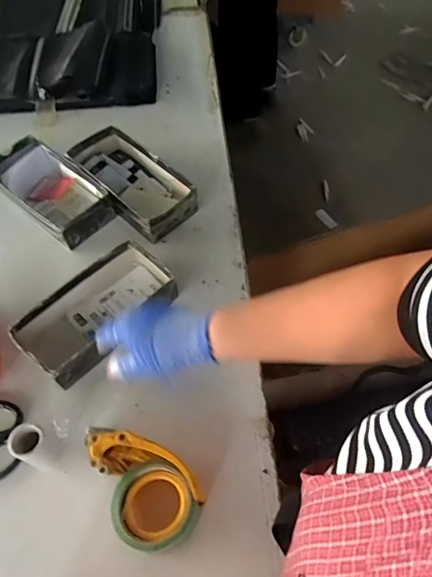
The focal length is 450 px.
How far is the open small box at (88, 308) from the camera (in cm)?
64.0
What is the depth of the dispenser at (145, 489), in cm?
52.6
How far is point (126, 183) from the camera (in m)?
0.745
